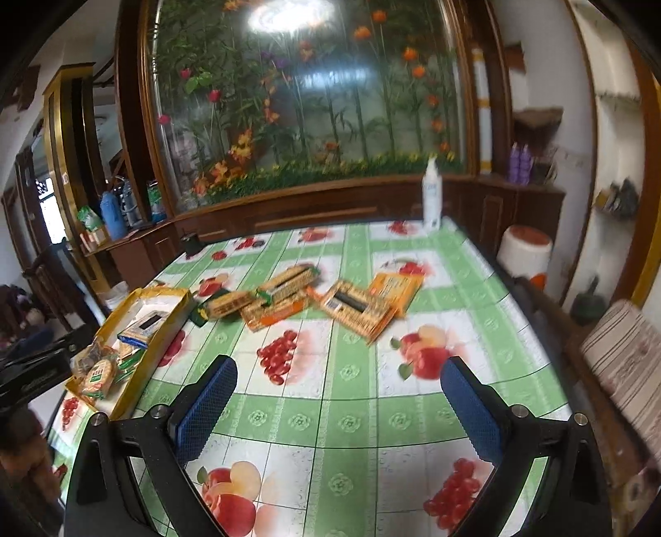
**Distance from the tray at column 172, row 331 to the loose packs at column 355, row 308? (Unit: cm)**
30.5 cm

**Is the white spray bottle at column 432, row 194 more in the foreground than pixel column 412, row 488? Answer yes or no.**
no

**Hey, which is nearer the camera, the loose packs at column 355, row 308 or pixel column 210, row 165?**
the loose packs at column 355, row 308

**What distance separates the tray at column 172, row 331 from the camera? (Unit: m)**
0.356 m

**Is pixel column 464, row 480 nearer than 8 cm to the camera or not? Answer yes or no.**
no

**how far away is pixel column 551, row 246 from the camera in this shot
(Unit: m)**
0.873 m

